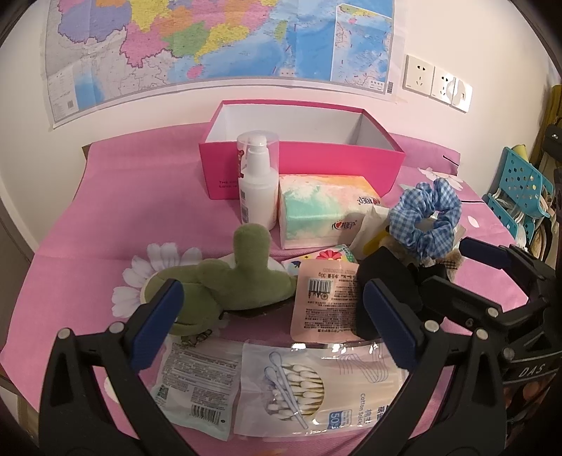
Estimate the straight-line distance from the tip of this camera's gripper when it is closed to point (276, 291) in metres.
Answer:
0.038

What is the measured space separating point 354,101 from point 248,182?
1.131 feet

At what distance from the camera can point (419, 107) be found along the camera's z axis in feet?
1.254

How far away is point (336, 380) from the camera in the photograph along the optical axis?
0.431 feet

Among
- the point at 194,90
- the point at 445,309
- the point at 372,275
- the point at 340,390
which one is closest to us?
the point at 445,309

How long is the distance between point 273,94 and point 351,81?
0.168m

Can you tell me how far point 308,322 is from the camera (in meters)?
0.161

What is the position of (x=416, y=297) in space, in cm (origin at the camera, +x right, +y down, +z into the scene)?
(11.0, 6.0, 13.1)

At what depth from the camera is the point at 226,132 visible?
400 millimetres

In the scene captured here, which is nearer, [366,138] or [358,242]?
[358,242]

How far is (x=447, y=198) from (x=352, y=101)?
331mm

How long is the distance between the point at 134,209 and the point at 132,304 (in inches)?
6.54

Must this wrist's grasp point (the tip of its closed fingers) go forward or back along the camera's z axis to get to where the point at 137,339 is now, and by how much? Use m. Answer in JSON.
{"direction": "back", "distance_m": 0.072}

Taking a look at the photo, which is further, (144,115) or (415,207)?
(144,115)

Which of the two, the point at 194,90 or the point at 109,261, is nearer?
the point at 109,261

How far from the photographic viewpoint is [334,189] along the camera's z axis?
0.789ft

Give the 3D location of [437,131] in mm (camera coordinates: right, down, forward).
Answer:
(441, -238, 419)

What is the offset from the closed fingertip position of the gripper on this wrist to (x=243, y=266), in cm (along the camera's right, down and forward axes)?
(-2.0, -0.2, 2.1)

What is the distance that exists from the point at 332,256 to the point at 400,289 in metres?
0.081

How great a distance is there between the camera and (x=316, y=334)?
0.521 feet

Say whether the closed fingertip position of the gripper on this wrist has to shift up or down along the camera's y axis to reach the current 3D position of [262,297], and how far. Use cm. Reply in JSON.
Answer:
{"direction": "down", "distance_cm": 2.4}

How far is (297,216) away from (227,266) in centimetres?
9.0

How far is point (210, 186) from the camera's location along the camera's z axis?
0.290 metres

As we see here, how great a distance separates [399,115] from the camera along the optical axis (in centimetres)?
40.4

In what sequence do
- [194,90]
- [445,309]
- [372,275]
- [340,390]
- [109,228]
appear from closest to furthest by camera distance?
[445,309], [340,390], [372,275], [109,228], [194,90]

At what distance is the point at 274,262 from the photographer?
17.4cm

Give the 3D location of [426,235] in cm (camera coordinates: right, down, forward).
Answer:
(13.7, 1.3, 15.7)
